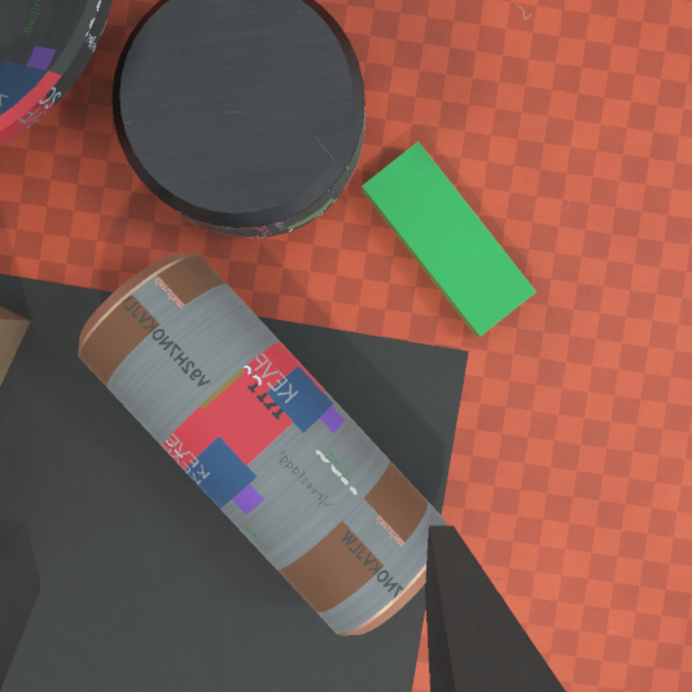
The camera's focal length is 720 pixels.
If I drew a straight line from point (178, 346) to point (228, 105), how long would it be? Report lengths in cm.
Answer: 8 cm
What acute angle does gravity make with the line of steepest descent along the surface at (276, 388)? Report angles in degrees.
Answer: 48 degrees
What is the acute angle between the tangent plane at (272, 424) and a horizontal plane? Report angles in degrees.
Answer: 21 degrees
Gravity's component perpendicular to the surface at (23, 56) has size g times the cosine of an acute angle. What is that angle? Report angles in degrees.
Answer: 29 degrees
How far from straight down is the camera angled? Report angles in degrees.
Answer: 2 degrees
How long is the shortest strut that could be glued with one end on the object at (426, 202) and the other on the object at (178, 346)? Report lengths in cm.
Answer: 6 cm
